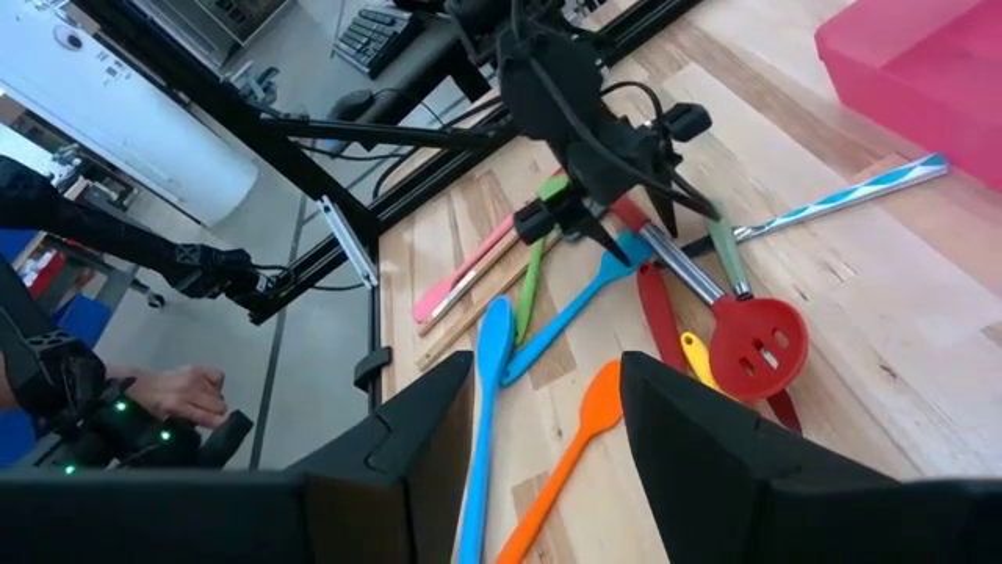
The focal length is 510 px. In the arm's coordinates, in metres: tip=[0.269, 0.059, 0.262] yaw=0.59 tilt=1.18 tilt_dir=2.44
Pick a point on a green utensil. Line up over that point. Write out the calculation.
Green utensil: pixel (722, 229)
Spot straight below the gripper: below the image
Error right in the image ≈ 0.037 m
Error up in the image ≈ 0.265 m
Image right, in the arm's axes = (cos(yaw), sin(yaw)) = (cos(0.59), sin(0.59)) = (0.831, 0.556)
Image up, in the arm's axes = (-sin(yaw), cos(yaw)) = (-0.556, 0.831)
Move = error right × image right + error up × image up = 0.037 × (0.831, 0.556) + 0.265 × (-0.556, 0.831) = (-0.117, 0.241) m
Goal = tip + move = (0.269, 0.059) + (-0.117, 0.241) = (0.152, 0.300) m
Distance to move = √((-0.117)² + 0.241²) = 0.268 m
Lined up before moving (within 0.02 m)? 0.268 ≥ 0.02, so no
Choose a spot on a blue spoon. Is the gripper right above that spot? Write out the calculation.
Blue spoon: pixel (637, 251)
Spot straight below the gripper: below the image
Error right in the image ≈ -0.037 m
Error up in the image ≈ 0.281 m
Image right, in the arm's axes = (cos(yaw), sin(yaw)) = (cos(0.59), sin(0.59)) = (0.831, 0.556)
Image up, in the arm's axes = (-sin(yaw), cos(yaw)) = (-0.556, 0.831)
Move = error right × image right + error up × image up = -0.037 × (0.831, 0.556) + 0.281 × (-0.556, 0.831) = (-0.187, 0.213) m
Goal = tip + move = (0.269, 0.059) + (-0.187, 0.213) = (0.082, 0.272) m
Distance to move = √((-0.187)² + 0.213²) = 0.283 m
Lined up (within 0.02 m)? 0.283 ≥ 0.02, so no
